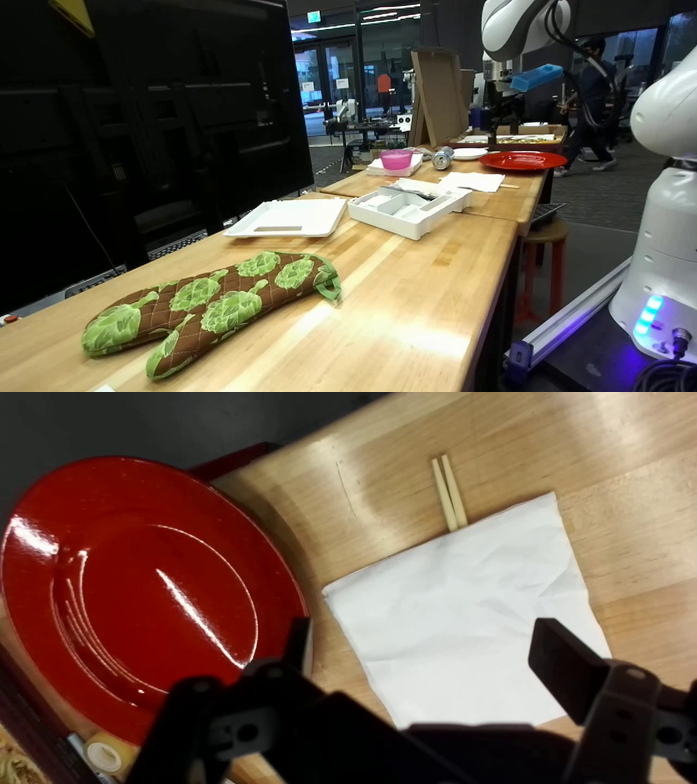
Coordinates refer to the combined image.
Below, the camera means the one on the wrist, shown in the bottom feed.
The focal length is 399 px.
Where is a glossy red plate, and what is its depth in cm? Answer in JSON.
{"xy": [158, 588], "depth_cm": 33.6}
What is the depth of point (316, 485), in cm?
27.4
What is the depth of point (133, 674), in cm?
37.8
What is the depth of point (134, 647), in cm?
36.6
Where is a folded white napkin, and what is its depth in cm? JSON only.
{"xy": [462, 610], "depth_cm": 28.2}
